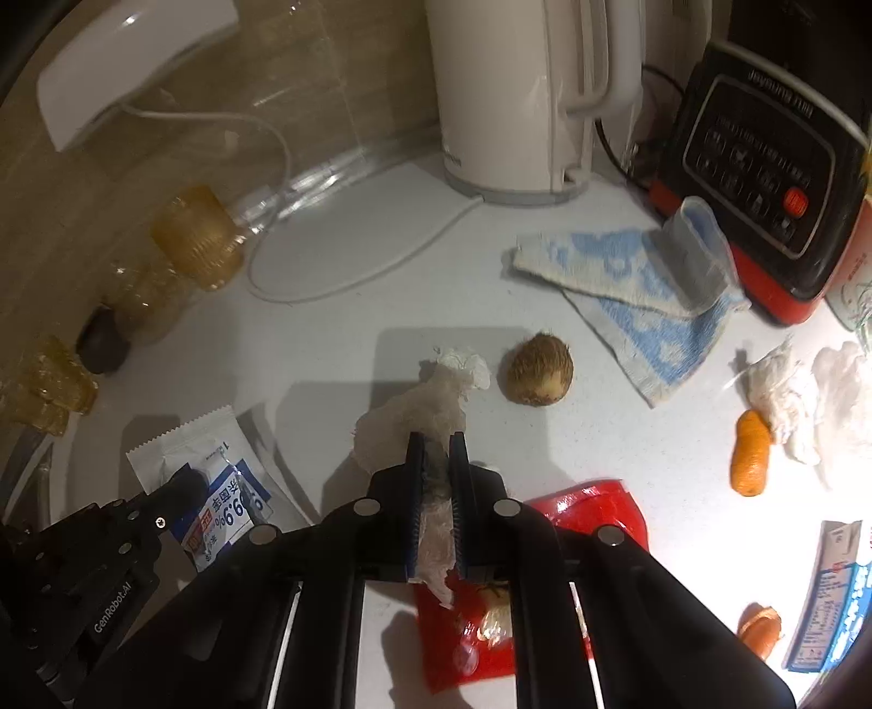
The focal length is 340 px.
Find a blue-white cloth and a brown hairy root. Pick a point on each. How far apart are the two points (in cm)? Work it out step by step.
Blue-white cloth: pixel (643, 289), depth ≈ 19.5 cm
Brown hairy root: pixel (540, 371), depth ≈ 15.4 cm
Gap across the image ≈ 10.7 cm
Depth gap = 19.5 - 15.4 = 4.1 cm
Straight-line distance = sqrt(gap across the image^2 + depth gap^2) = sqrt(10.7^2 + 4.1^2) = 11.5 cm
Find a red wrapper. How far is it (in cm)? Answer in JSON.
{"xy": [589, 513], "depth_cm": 13.2}
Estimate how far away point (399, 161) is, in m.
0.34
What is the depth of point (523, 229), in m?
0.25
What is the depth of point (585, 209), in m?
0.26
